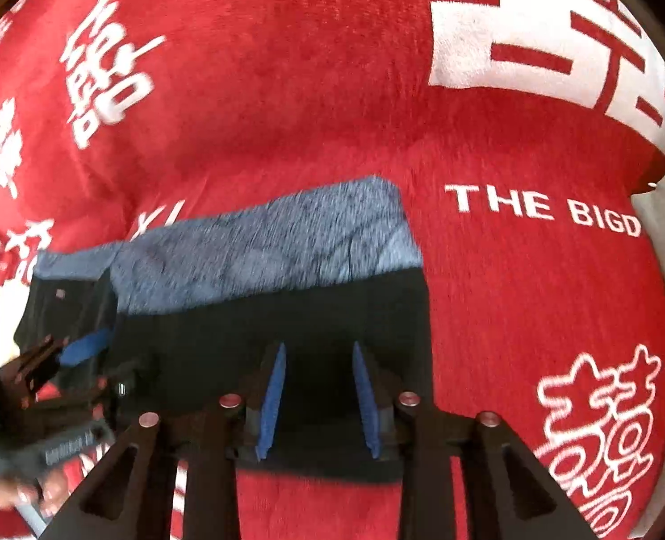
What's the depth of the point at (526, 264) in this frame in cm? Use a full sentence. The camera's distance to the point at (526, 264) comes out to 15.6 cm.
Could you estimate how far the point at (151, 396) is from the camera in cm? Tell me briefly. The camera depth at the point at (151, 396) is 14.7 cm.
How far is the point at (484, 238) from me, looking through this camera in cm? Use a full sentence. The camera's distance to the point at (484, 238) comes out to 16.9 cm.
